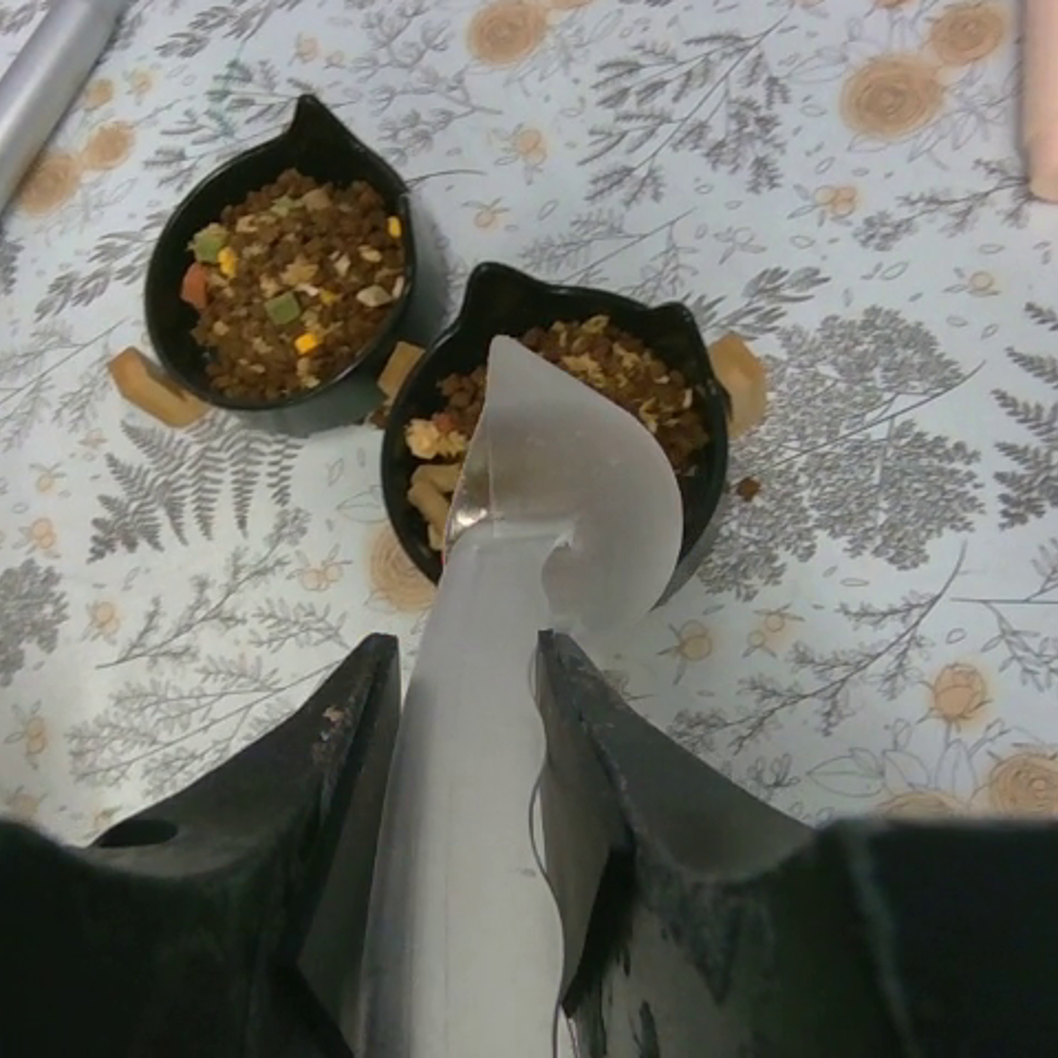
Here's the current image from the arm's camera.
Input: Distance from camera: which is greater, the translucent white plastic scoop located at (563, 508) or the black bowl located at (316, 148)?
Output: The black bowl.
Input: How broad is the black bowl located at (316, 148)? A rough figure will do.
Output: I'd estimate 13 cm.
